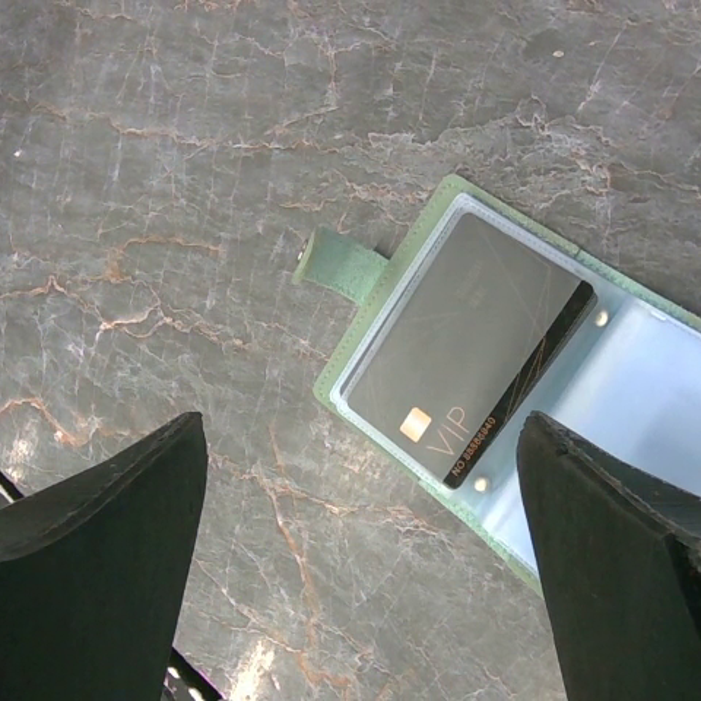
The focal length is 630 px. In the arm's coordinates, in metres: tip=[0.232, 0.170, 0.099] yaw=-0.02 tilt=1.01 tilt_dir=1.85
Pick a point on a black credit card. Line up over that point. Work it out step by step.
Black credit card: pixel (492, 307)
Going straight down, the gripper lands at: (464, 411)
Offset right in the image: about 0.010 m
Offset up in the image: about 0.036 m
Image right, in the arm's axes = (cos(yaw), sin(yaw)) = (cos(-0.02), sin(-0.02)) = (1.000, -0.020)
Image up, in the arm's axes = (-sin(yaw), cos(yaw)) = (0.020, 1.000)
Move = offset right * image right + offset up * image up = 0.010 * (1.000, -0.020) + 0.036 * (0.020, 1.000) = (0.011, 0.036) m
Target = tip + move = (0.232, 0.170) + (0.011, 0.036) = (0.243, 0.206) m
Distance to move = sqrt(0.011^2 + 0.036^2) = 0.038 m
Lined up before moving (within 0.02 m)? 0.038 >= 0.02, so no
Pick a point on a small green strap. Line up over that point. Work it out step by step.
Small green strap: pixel (338, 263)
Going straight down, the gripper lands at: (464, 411)
Offset right in the image: about -0.048 m
Offset up in the image: about 0.056 m
Image right, in the arm's axes = (cos(yaw), sin(yaw)) = (cos(-0.02), sin(-0.02)) = (1.000, -0.020)
Image up, in the arm's axes = (-sin(yaw), cos(yaw)) = (0.020, 1.000)
Move = offset right * image right + offset up * image up = -0.048 * (1.000, -0.020) + 0.056 * (0.020, 1.000) = (-0.047, 0.057) m
Target = tip + move = (0.232, 0.170) + (-0.047, 0.057) = (0.185, 0.227) m
Distance to move = sqrt((-0.047)^2 + 0.057^2) = 0.074 m
Lined up before moving (within 0.02 m)? 0.074 >= 0.02, so no
